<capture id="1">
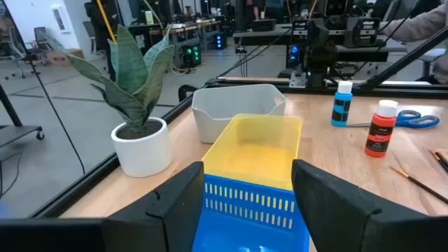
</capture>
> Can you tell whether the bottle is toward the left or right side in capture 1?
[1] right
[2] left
1
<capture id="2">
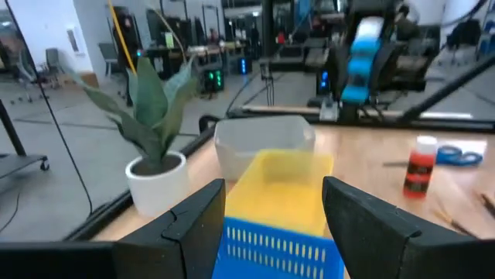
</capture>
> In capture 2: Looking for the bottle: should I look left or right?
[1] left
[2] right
2
